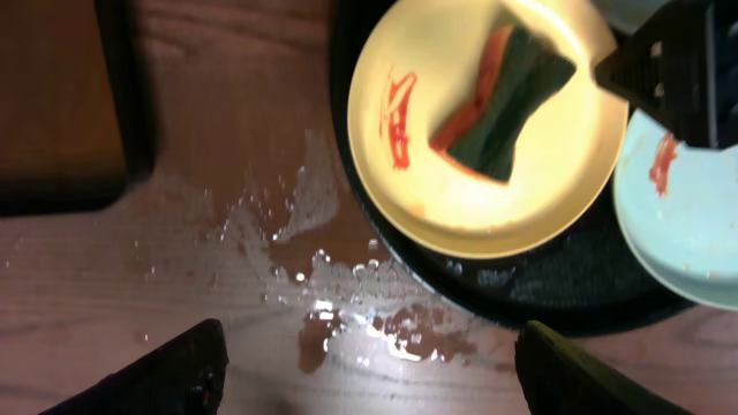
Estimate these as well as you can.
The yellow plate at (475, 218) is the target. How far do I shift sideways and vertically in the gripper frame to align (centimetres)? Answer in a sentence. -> It's 7.5 cm right and 5.4 cm down in the gripper's frame.
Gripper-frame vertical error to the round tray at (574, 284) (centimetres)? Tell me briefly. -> Shift 10.9 cm down.
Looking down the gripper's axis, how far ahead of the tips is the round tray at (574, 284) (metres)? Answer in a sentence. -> The axial distance from the jaws to the round tray at (574, 284) is 0.164 m.
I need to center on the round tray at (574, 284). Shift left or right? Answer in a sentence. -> To center on the round tray at (574, 284), the arm must translate right.
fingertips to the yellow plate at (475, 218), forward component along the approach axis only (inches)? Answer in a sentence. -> In the pointing direction, the distance still to close between the jaws and the yellow plate at (475, 218) is 6.7 in.
